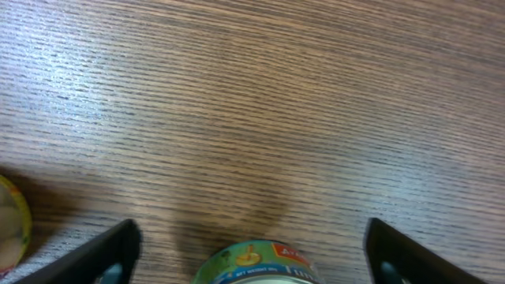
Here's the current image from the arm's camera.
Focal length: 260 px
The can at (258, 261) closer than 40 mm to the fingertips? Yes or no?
Yes.
